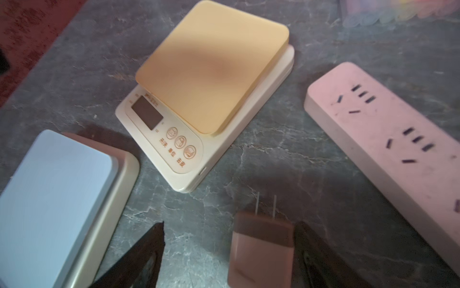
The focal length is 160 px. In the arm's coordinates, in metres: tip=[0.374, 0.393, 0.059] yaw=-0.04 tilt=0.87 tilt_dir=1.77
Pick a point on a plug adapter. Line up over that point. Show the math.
Plug adapter: pixel (260, 252)
Where the gripper would land: (236, 229)
Error right in the image ~ 0.016 m
Error up in the image ~ -0.012 m
Image right, in the arm's axes = (cos(yaw), sin(yaw)) = (cos(-0.04), sin(-0.04)) = (0.999, -0.040)
Image up, in the arm's axes = (-sin(yaw), cos(yaw)) = (0.040, 0.999)
Move = error right * image right + error up * image up = 0.016 * (0.999, -0.040) + (-0.012) * (0.040, 0.999) = (0.016, -0.013) m
New position = tip + move = (0.374, 0.393) + (0.016, -0.013) = (0.390, 0.380) m
Distance to move = sqrt(0.016**2 + (-0.013)**2) = 0.021 m
Lined up already (within 0.02 m)? 0.021 >= 0.02, so no
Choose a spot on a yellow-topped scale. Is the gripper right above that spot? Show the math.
Yellow-topped scale: pixel (211, 67)
Where the gripper would land: (236, 229)
Error right in the image ~ -0.022 m
Error up in the image ~ 0.135 m
Image right, in the arm's axes = (cos(yaw), sin(yaw)) = (cos(-0.04), sin(-0.04)) = (0.999, -0.040)
Image up, in the arm's axes = (-sin(yaw), cos(yaw)) = (0.040, 0.999)
Move = error right * image right + error up * image up = -0.022 * (0.999, -0.040) + 0.135 * (0.040, 0.999) = (-0.017, 0.136) m
New position = tip + move = (0.374, 0.393) + (-0.017, 0.136) = (0.357, 0.529) m
Distance to move = sqrt((-0.017)**2 + 0.136**2) = 0.137 m
Lined up (within 0.02 m)? 0.137 >= 0.02, so no
